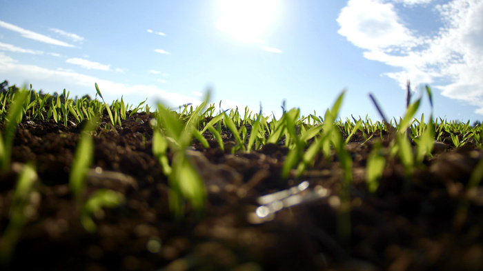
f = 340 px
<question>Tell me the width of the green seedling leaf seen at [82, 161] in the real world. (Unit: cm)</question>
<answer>approximately 0.9 cm</answer>
